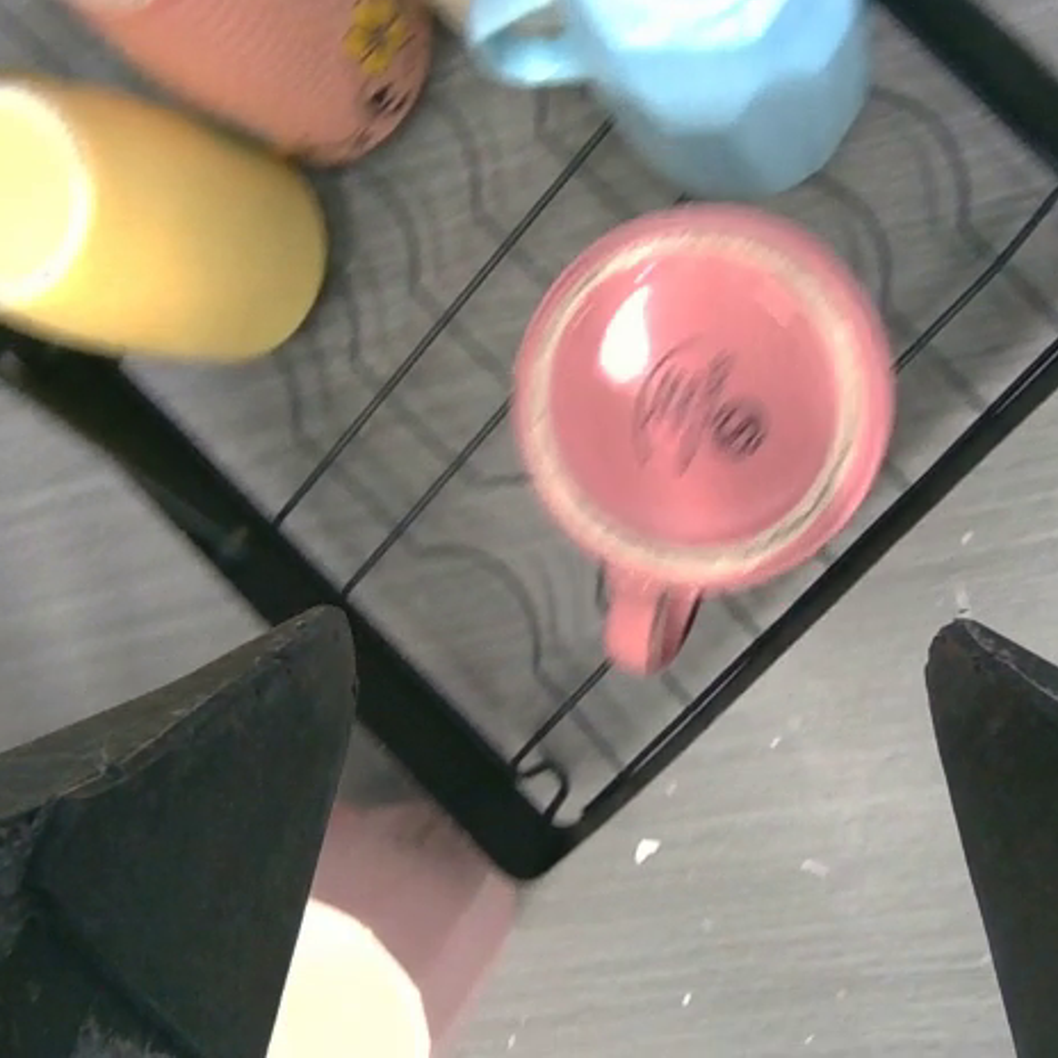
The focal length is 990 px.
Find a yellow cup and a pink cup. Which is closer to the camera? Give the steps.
Yellow cup: at (117, 226), depth ≈ 26.5 cm
Pink cup: at (701, 409), depth ≈ 22.1 cm
Depths: 22.1 < 26.5
Closer to the camera: pink cup
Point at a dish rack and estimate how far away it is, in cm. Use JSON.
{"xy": [318, 459], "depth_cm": 37.5}
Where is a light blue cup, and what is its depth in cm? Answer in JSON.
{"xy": [721, 49], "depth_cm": 22.0}
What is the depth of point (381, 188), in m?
0.35
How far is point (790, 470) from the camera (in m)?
0.22
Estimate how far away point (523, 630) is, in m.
0.36
